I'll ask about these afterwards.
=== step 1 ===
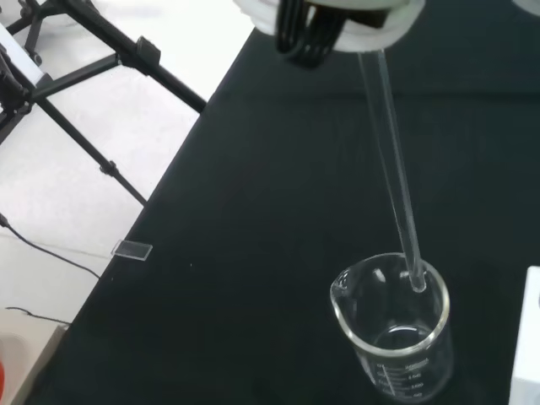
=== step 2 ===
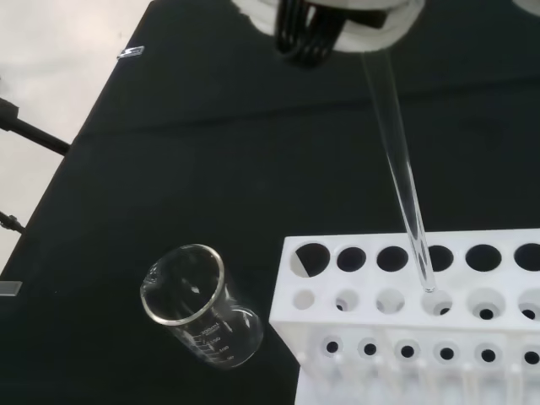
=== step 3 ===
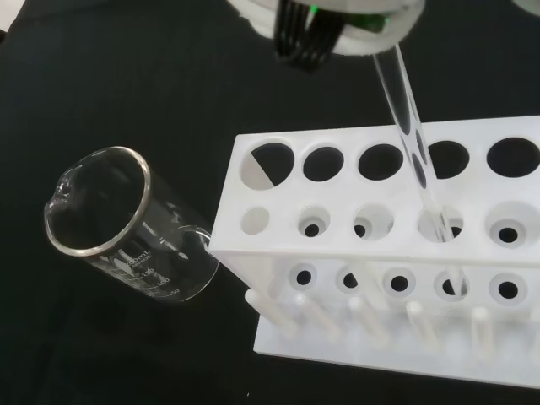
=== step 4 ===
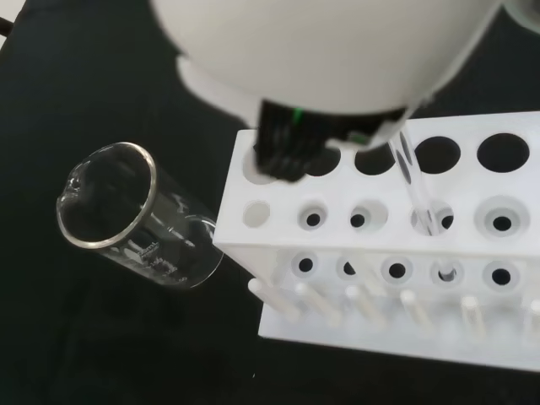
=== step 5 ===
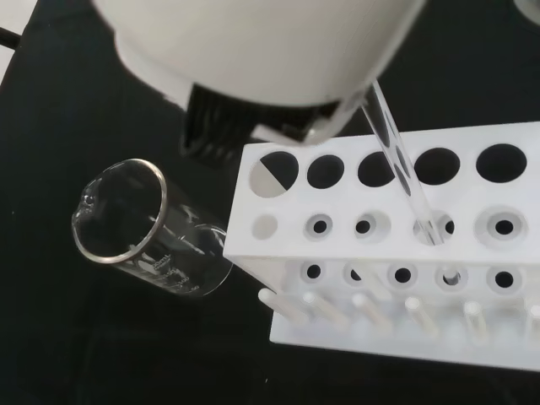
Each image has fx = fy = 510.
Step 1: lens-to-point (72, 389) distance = 47.2cm
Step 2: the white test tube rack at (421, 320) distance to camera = 32.2cm
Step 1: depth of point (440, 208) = 46.7cm
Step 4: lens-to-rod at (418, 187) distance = 23.6cm
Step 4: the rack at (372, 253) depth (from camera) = 25.7cm
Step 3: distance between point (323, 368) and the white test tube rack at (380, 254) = 10.7cm
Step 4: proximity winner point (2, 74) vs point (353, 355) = point (353, 355)
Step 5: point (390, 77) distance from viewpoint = 39.6cm
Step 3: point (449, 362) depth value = 27.3cm
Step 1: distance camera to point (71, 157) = 211.9cm
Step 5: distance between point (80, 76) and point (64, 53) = 5.3cm
